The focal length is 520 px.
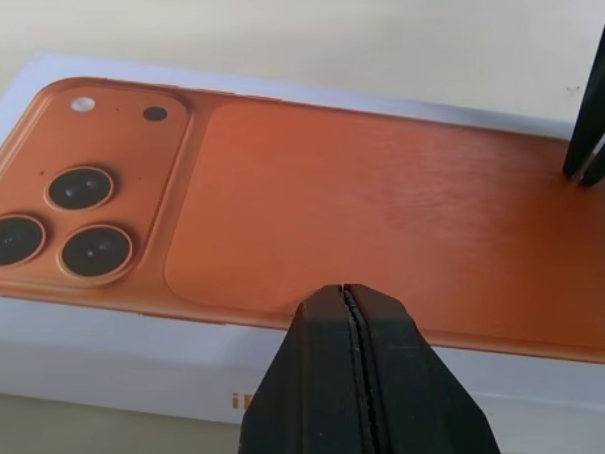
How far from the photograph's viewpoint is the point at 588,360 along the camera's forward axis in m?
0.102

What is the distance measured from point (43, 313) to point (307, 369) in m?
0.060

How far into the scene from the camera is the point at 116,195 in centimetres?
12.1

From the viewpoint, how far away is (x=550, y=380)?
98 mm

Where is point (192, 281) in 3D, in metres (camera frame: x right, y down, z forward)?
(-0.023, 0.011, 0.106)

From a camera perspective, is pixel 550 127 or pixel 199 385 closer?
pixel 199 385

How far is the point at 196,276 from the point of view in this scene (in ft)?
0.353

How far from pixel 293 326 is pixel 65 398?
6.3 centimetres

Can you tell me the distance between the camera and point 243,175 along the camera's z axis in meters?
0.128

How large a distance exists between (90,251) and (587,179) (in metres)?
0.125

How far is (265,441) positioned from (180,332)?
0.043 metres

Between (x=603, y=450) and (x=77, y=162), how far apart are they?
0.453 ft

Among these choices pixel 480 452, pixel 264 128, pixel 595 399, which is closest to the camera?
pixel 480 452

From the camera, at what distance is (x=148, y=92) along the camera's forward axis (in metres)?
0.145

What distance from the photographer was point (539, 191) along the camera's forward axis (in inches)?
5.31

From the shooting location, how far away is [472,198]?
131 mm

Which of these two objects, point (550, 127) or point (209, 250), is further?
point (550, 127)

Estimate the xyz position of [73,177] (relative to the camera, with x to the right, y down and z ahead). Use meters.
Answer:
(-0.055, -0.012, 0.124)

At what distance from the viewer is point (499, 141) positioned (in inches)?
5.75

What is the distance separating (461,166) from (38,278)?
10.5 centimetres

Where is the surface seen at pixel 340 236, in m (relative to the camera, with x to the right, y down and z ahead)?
(0.009, 0.002, 0.118)

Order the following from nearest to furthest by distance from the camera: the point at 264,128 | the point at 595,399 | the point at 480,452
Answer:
the point at 480,452, the point at 595,399, the point at 264,128

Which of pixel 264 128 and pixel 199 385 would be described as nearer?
pixel 199 385
